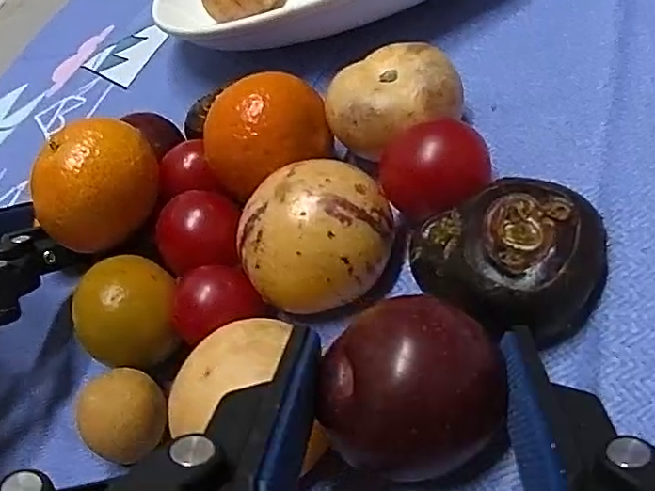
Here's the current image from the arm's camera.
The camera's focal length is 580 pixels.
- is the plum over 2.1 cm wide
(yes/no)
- Yes.
